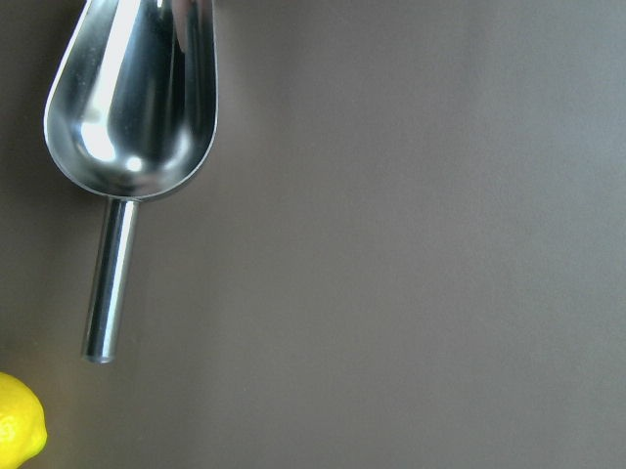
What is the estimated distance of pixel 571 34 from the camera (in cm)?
31.5

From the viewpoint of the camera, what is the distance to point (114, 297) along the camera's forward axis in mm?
260

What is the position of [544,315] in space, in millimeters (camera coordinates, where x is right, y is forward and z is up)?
(170, 334, -61)

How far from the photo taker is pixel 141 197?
0.856 ft

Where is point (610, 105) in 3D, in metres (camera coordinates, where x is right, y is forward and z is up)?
(0.212, 0.322, 0.092)

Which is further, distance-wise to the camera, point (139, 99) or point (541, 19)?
point (541, 19)

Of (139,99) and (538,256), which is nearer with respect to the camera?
(139,99)

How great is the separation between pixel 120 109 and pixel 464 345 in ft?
0.940

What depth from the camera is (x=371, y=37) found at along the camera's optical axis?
12.13 inches

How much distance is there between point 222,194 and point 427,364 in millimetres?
193

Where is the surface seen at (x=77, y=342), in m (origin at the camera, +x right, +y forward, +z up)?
(-0.165, 0.316, -0.077)

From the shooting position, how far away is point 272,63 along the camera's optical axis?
306mm

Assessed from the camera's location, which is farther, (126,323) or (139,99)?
(126,323)

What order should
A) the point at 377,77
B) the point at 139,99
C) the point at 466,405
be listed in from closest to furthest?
the point at 139,99, the point at 377,77, the point at 466,405

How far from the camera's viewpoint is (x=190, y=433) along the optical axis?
327 mm

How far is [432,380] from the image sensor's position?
0.334m

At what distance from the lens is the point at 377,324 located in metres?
0.327

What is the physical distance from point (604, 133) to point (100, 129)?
13.53 inches

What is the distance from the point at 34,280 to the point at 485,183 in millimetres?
321

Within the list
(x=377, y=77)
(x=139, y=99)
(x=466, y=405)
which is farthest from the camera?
(x=466, y=405)

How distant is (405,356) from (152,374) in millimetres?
182

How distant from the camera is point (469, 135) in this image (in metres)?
0.318

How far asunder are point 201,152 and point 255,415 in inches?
7.53
